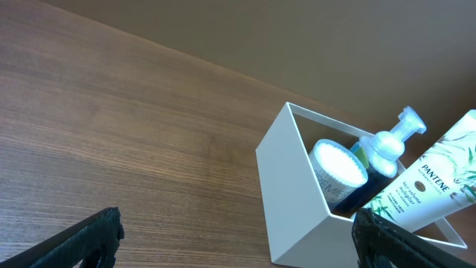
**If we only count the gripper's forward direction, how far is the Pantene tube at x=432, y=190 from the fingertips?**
~134 millimetres

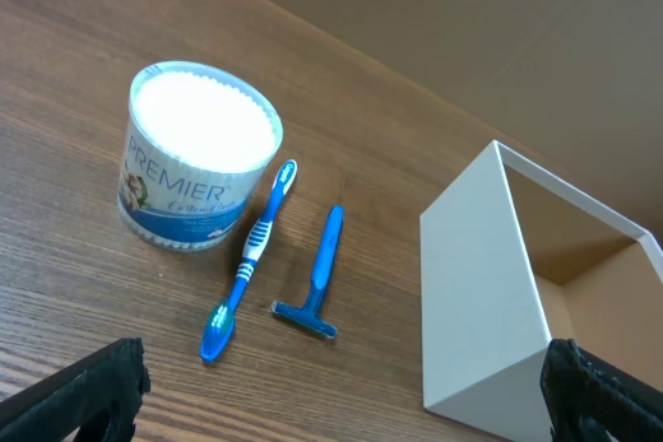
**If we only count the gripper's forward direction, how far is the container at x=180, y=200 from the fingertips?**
~127 millimetres

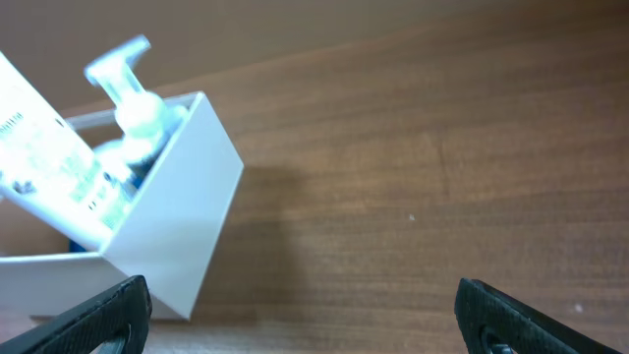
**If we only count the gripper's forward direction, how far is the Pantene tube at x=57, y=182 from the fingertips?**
~111 millimetres

